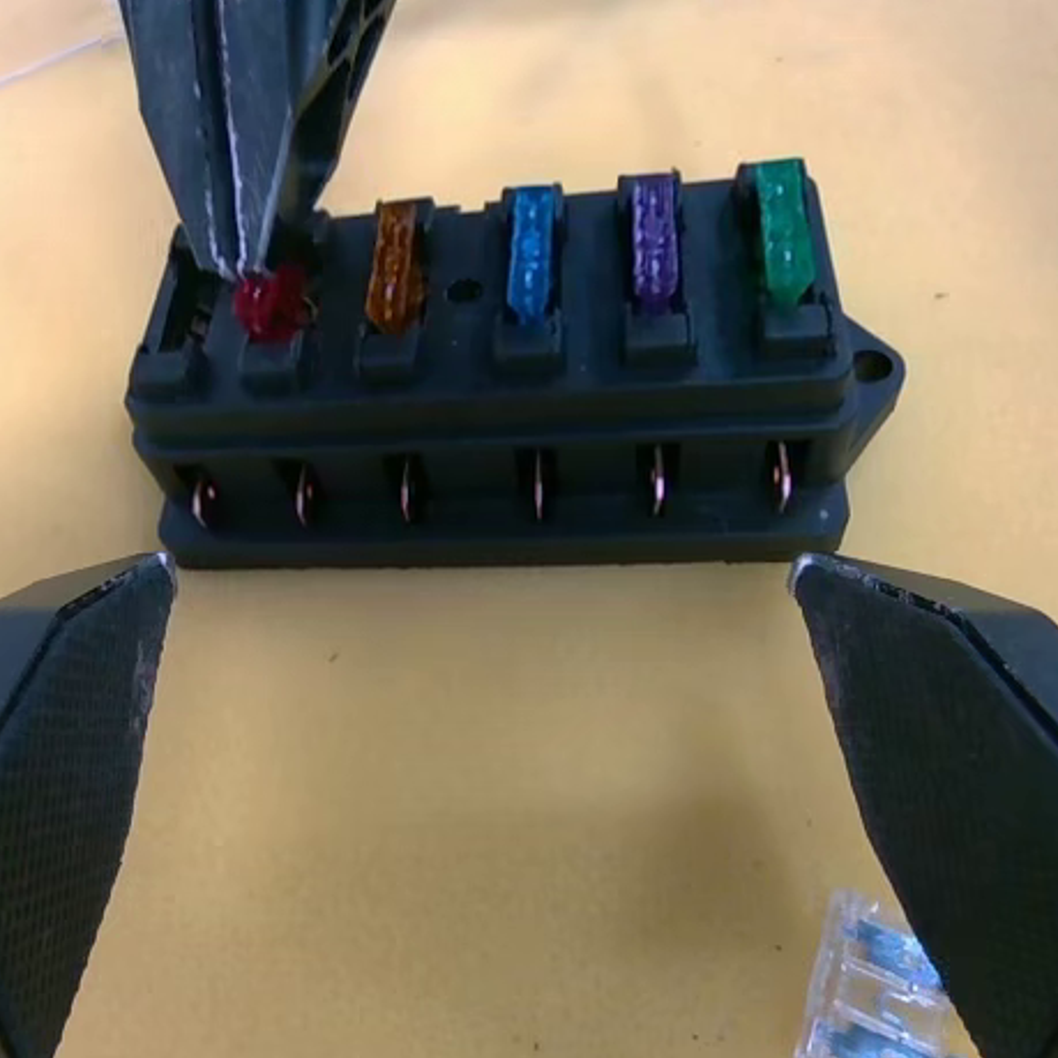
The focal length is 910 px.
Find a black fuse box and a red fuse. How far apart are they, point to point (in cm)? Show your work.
Black fuse box: pixel (697, 432), depth ≈ 11.7 cm
Red fuse: pixel (270, 307), depth ≈ 12.1 cm
Gap across the image ≈ 5.8 cm
Depth gap = 12.1 - 11.7 = 0.4 cm
Total distance = √(gap across the image² + depth gap²) = √(5.8² + 0.4²) = 5.8 cm
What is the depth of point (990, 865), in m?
0.068
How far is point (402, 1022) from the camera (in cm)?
10.6
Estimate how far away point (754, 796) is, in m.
0.110
